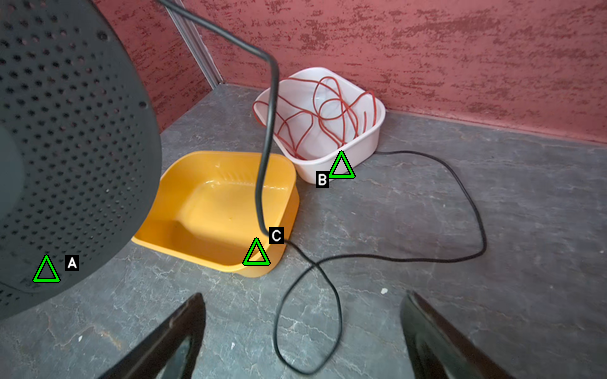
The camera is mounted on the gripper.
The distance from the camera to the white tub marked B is 0.312 m.
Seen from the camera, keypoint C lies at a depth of 0.303 m.
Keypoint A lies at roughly 0.125 m from the camera.
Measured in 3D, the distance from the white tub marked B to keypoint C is 0.170 m.
